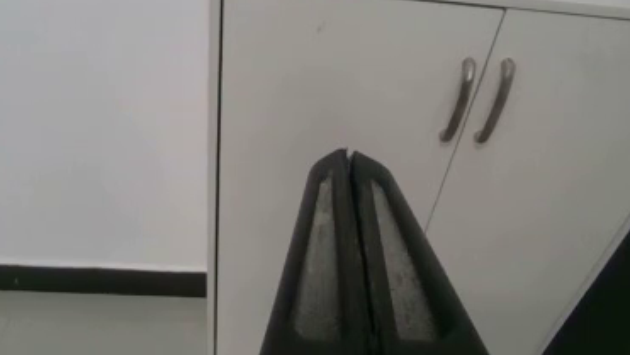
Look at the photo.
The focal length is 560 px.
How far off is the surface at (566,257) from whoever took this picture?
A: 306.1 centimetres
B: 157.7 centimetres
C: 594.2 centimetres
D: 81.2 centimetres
D
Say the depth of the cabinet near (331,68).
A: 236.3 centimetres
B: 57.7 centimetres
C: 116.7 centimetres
B
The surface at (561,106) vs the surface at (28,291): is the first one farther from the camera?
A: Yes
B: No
B
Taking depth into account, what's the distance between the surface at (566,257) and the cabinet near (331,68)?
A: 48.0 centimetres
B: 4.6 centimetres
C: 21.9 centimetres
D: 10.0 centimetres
A
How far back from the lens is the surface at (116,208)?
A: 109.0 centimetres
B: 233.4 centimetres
A
